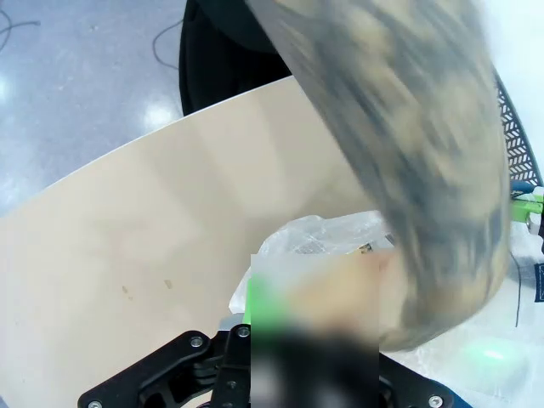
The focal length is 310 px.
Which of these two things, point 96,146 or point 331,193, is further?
point 96,146

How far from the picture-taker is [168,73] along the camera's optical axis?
0.79 meters

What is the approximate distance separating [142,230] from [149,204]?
34 mm

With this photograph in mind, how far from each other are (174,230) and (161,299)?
0.294ft

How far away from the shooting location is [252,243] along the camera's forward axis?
15.27 inches

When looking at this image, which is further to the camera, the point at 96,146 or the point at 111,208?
the point at 96,146

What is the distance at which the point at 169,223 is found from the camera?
367 millimetres

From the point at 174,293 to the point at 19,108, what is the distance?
75.8 centimetres

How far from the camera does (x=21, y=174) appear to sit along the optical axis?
65.2 centimetres

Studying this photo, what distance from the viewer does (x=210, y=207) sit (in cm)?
37.7

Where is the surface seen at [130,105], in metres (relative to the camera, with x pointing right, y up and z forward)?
(-0.370, 0.288, 0.758)

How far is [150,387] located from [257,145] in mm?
340

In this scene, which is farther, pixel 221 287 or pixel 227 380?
pixel 221 287

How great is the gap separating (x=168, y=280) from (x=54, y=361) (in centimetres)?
20.8

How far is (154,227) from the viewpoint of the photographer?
363 millimetres

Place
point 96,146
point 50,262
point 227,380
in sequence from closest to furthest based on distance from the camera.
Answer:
point 227,380
point 50,262
point 96,146

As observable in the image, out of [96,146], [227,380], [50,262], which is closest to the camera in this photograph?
[227,380]

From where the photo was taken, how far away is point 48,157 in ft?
2.22

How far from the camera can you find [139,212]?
360mm

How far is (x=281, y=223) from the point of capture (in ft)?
1.29

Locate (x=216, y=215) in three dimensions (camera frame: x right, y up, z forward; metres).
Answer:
(-0.061, -0.006, 0.378)

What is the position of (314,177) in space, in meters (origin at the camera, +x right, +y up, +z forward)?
(0.066, 0.044, 0.404)

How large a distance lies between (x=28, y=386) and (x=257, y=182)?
1.464 ft
